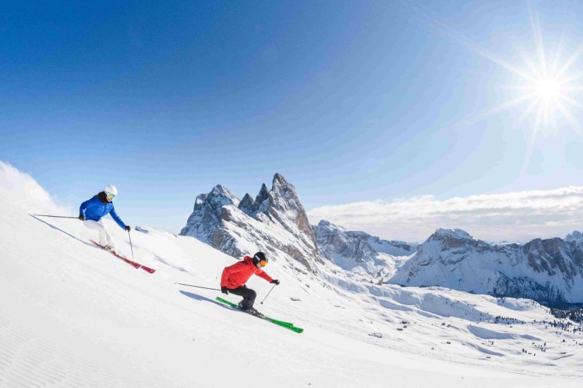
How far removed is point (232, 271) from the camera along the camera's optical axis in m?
11.9

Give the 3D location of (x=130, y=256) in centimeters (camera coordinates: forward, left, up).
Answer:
(1825, 884, -344)

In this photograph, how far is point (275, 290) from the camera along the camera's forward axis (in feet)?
233

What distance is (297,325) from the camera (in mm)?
16030

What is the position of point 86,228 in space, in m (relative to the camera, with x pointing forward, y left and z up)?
(15.42, 9.52, -1.60)

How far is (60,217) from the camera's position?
1460 cm

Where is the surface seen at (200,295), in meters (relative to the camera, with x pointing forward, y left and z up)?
(12.64, 3.50, -3.87)

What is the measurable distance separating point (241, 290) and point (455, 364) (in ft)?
50.5

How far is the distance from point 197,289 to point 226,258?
39.0 meters

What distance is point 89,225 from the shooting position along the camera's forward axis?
13811 millimetres

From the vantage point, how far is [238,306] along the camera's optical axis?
11970 millimetres

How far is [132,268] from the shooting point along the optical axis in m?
12.7

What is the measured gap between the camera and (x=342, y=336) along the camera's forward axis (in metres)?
16.2

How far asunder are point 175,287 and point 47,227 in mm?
4892

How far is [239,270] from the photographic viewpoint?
11.8 metres
